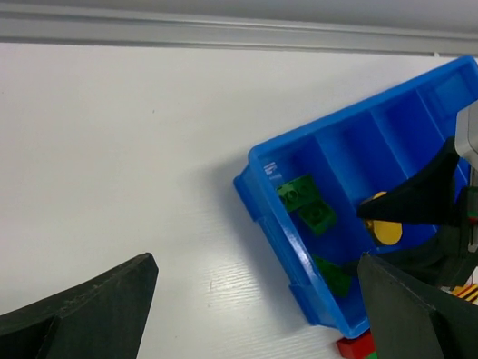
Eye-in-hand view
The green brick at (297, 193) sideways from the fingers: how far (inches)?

1.5 in to the right

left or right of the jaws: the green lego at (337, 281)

right

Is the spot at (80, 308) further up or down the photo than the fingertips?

down

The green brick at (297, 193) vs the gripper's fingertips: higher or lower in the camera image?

higher

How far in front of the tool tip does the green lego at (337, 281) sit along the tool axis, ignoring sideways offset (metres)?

0.121 m

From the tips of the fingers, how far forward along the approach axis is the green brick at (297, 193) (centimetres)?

19.7 cm

